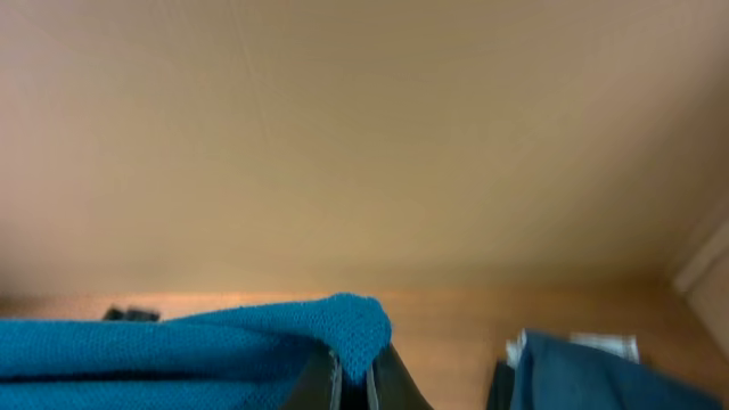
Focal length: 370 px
Point column 157, row 119 and point column 353, row 260 differ in depth, and the closer of them is point column 157, row 119.
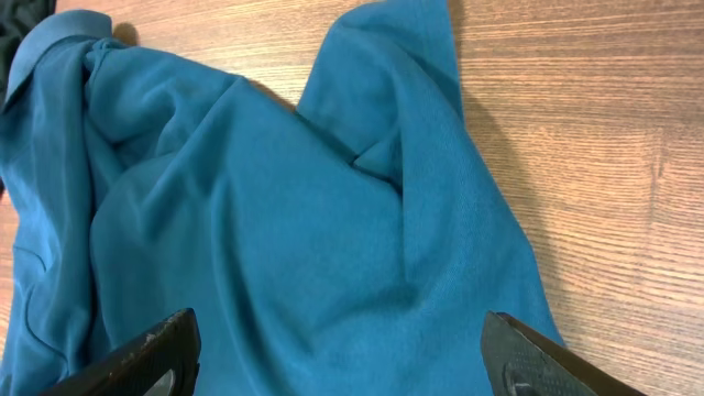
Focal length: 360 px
Point column 235, row 342 and point column 574, row 96 differ in depth, and the closer of them is point column 574, row 96.
